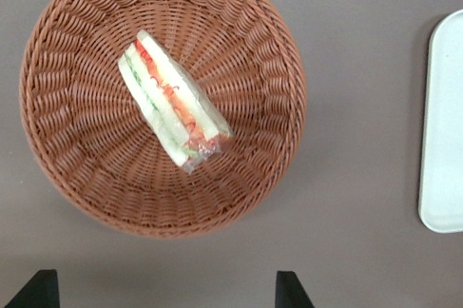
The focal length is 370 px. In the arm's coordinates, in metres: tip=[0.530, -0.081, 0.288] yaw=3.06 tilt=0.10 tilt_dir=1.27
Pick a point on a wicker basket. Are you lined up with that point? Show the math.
Wicker basket: pixel (111, 124)
Spot straight below the gripper: (185, 172)
Offset right in the picture ≈ -0.090 m
Offset up in the picture ≈ 0.021 m
Picture right, in the arm's axes = (cos(yaw), sin(yaw)) = (cos(3.06), sin(3.06)) = (-0.997, 0.082)
Picture up, in the arm's axes = (-sin(yaw), cos(yaw)) = (-0.082, -0.997)
Move = offset right * picture right + offset up * picture up = -0.090 * (-0.997, 0.082) + 0.021 * (-0.082, -0.997) = (0.088, -0.028) m
Goal = tip + move = (0.530, -0.081) + (0.088, -0.028) = (0.618, -0.109) m
Length of the move = sqrt(0.088^2 + (-0.028)^2) = 0.092 m
Lined up (within 0.02 m)? 0.092 >= 0.02, so no
